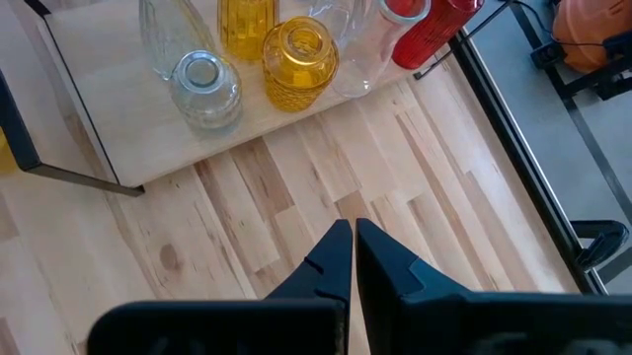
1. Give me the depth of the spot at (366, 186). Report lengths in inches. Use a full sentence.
The spot at (366, 186) has a depth from the camera of 16.6 inches.
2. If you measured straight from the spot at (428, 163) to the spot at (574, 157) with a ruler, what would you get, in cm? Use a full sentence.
In the real scene, the spot at (428, 163) and the spot at (574, 157) are separated by 163.5 centimeters, point to point.
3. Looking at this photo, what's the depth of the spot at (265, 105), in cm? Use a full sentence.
The depth of the spot at (265, 105) is 36.2 centimeters.
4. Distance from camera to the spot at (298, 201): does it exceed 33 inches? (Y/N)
N.
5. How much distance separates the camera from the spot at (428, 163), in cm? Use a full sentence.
The spot at (428, 163) has a depth from the camera of 44.8 centimeters.
